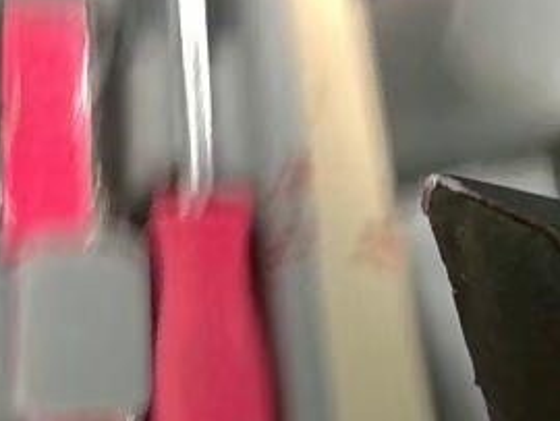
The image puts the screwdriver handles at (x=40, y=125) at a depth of 135 mm.
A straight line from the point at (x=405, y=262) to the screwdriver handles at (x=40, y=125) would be 82 mm long.
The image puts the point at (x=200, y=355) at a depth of 137 mm.
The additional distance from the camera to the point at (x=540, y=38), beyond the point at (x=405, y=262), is 124 mm.
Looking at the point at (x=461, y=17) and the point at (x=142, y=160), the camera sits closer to the point at (x=142, y=160).
